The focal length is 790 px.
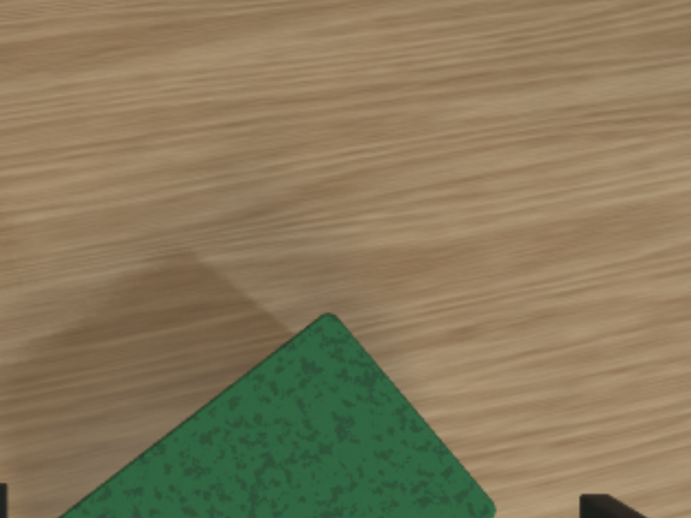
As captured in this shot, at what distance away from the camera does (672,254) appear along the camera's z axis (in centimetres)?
31.1

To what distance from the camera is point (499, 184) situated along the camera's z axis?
0.306 meters

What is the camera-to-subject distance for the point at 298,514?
209 millimetres

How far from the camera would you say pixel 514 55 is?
0.329m

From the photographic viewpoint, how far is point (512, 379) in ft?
0.918

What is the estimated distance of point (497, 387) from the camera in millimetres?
277

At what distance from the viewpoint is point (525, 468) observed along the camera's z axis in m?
0.270

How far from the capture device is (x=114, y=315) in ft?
0.838
